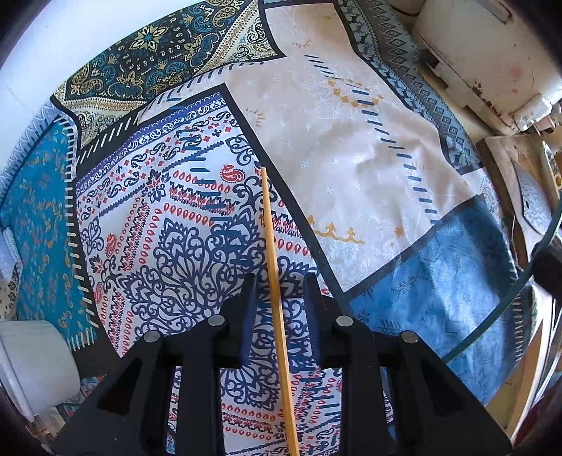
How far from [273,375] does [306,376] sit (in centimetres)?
2.0

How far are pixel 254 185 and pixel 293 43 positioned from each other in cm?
15.8

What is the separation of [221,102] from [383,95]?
0.141 metres

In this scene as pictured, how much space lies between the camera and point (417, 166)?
0.136 m

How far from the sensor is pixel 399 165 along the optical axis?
13.6 cm

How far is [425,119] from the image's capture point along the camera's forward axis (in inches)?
6.05

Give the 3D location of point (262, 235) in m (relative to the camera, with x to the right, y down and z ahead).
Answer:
(-0.011, 0.005, 0.120)

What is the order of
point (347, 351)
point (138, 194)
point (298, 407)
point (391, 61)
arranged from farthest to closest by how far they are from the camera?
point (391, 61)
point (138, 194)
point (298, 407)
point (347, 351)

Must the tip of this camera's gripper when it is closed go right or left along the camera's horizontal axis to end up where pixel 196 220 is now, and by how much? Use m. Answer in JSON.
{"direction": "left", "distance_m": 0.050}

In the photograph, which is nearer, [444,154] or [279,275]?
[279,275]

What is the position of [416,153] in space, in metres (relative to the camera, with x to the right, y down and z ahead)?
(0.106, -0.057, 0.139)

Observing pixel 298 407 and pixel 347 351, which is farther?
pixel 298 407

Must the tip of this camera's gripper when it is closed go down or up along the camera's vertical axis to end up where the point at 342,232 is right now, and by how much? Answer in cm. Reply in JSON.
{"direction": "up", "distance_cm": 3.1}

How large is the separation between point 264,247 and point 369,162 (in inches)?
3.54

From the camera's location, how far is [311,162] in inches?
5.15

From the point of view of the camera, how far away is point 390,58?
163 mm

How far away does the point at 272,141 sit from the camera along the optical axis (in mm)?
133

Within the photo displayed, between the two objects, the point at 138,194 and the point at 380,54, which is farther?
the point at 380,54

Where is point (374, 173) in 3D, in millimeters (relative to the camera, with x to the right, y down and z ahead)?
(62, -35, 133)

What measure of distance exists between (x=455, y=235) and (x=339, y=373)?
0.132 m

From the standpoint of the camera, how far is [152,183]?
0.122 meters

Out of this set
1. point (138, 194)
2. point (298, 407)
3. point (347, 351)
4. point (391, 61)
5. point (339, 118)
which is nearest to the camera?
point (347, 351)

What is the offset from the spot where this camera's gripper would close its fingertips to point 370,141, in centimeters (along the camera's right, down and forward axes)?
(6.4, -9.6, 0.7)

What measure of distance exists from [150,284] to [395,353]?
13.1 cm

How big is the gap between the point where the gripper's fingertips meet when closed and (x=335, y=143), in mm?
98

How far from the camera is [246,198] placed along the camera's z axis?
12.4 cm

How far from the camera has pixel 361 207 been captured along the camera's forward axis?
0.415 feet
